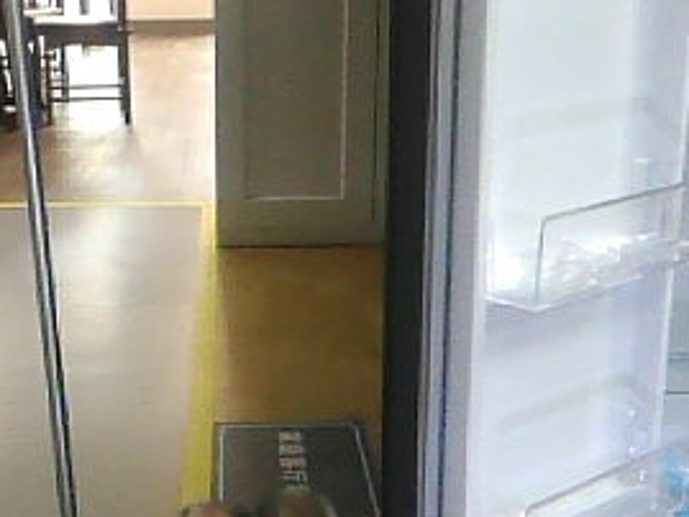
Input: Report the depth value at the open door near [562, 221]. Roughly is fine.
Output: 1.1 meters
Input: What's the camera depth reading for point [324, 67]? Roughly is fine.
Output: 3.7 meters
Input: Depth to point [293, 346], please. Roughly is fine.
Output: 3.0 meters
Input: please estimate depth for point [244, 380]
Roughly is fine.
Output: 2.8 meters
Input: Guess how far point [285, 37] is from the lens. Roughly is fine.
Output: 3.7 meters
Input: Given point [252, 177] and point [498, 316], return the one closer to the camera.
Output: Point [498, 316]
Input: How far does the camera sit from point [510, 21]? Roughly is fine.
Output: 1.1 meters
